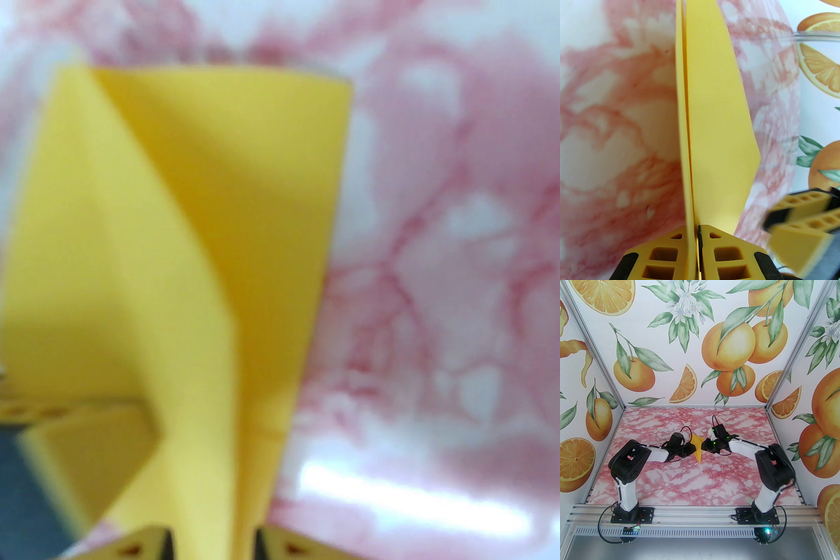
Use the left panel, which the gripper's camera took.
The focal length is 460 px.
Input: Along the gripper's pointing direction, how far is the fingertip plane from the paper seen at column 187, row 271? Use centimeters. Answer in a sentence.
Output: The forward distance from the fingertips along the gripper's pointing direction to the paper seen at column 187, row 271 is 5.6 centimeters.
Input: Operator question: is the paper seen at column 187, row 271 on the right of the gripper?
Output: no
